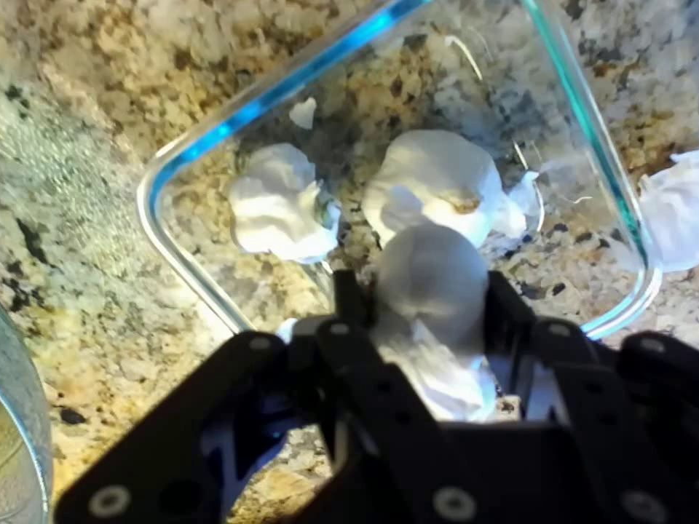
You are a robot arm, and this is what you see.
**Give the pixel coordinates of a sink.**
No sink in this image.

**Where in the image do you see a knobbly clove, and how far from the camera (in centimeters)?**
[279, 207], 21.7 cm

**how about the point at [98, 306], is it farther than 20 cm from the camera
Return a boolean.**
True

